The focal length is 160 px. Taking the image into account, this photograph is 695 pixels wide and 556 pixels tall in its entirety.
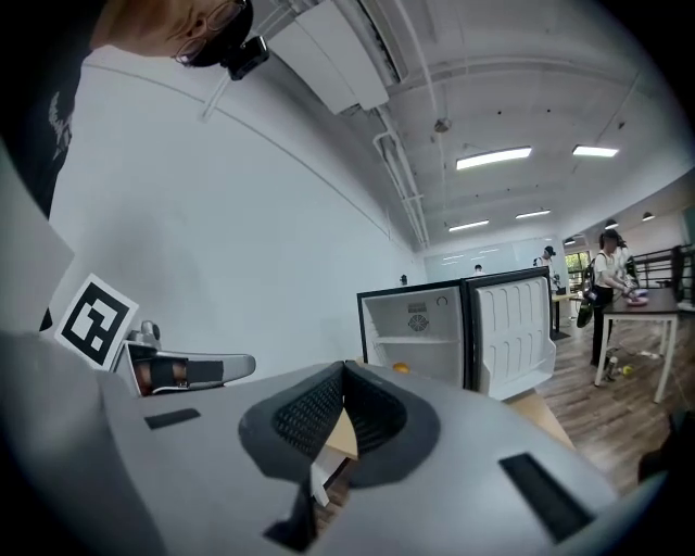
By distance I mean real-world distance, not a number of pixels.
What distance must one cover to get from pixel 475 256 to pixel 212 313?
519.2 cm

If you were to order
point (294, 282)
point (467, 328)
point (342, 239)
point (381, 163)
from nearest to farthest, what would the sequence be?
point (467, 328) → point (294, 282) → point (342, 239) → point (381, 163)

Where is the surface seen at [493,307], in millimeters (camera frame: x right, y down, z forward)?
(449, 89, 407)

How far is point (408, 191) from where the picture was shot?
228.3 centimetres

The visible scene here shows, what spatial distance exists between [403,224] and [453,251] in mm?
1789

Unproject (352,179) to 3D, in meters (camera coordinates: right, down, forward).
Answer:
(0.043, -1.047, 1.571)

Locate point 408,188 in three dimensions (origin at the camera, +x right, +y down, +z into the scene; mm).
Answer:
(918, -1380, 2225)

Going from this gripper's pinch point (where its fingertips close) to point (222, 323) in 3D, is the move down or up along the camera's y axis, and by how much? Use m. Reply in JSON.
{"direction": "down", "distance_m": 0.090}

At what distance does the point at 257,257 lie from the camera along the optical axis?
1.992 feet

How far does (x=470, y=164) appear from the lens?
1600 millimetres

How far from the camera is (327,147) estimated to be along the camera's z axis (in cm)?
121.9

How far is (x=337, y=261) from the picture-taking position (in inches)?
43.51

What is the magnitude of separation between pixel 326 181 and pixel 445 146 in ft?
7.24

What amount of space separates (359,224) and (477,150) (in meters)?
2.43

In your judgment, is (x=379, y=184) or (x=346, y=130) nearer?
(x=346, y=130)

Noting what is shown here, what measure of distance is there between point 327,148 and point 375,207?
1.03m

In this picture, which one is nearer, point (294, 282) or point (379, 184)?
point (294, 282)

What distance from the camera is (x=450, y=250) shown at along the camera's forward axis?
412.9 centimetres

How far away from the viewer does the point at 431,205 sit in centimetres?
378.3

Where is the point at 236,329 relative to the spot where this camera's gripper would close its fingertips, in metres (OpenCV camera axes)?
(-0.378, 0.120, 0.381)

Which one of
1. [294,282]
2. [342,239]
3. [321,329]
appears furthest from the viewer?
[342,239]

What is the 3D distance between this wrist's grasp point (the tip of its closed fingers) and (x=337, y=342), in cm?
92.0

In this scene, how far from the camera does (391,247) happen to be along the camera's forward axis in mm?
2426

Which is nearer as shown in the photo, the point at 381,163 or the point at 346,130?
the point at 346,130

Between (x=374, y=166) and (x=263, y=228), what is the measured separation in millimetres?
2456

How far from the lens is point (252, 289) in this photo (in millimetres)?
570

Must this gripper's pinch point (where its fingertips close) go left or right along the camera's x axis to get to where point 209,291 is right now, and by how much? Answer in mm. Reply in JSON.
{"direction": "left", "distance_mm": 435}
